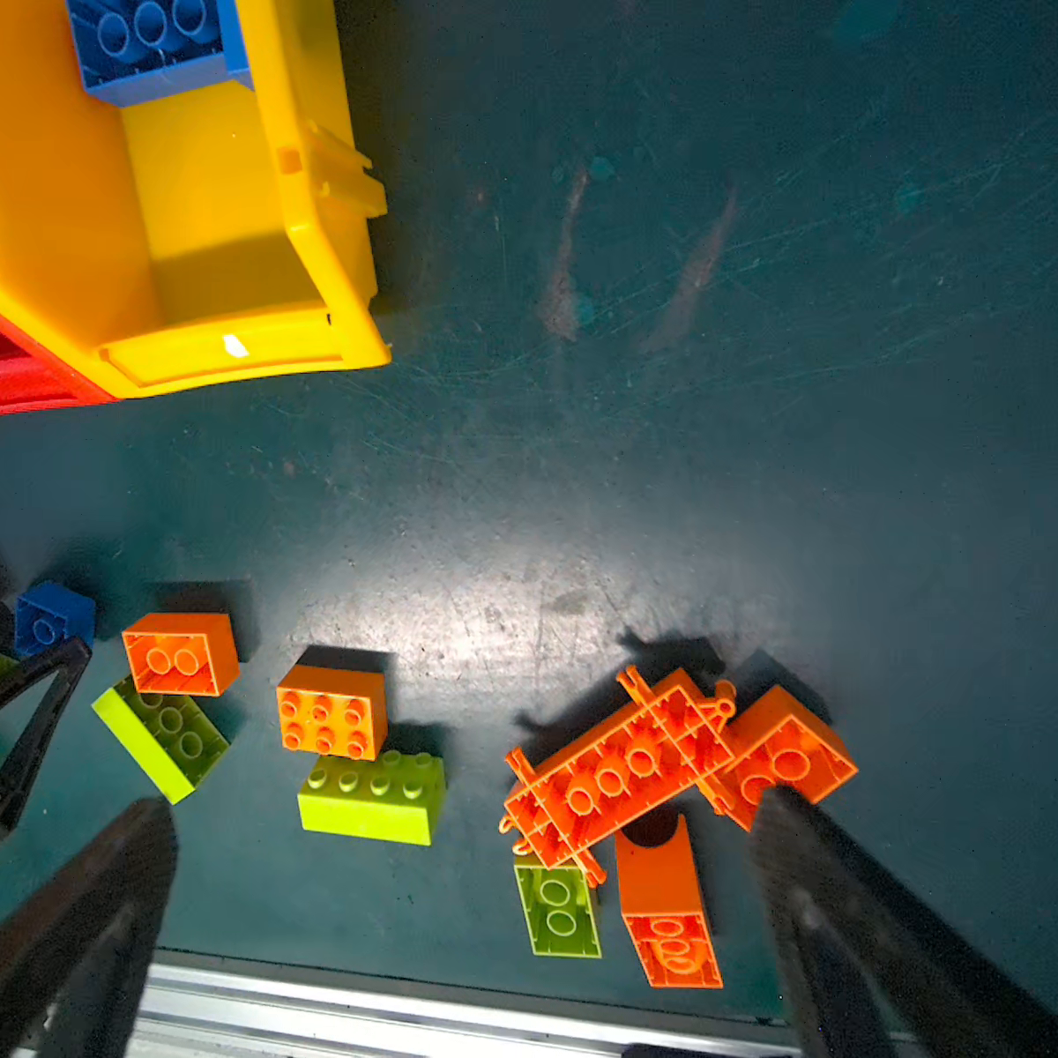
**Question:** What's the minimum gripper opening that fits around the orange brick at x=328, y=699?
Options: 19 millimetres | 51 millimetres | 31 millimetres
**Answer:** 51 millimetres

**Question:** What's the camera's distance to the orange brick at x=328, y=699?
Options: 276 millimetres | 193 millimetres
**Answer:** 276 millimetres

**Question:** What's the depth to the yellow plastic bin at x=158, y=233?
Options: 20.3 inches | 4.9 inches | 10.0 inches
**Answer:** 10.0 inches

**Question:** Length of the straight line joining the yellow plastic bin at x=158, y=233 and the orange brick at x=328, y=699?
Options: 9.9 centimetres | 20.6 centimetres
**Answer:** 20.6 centimetres

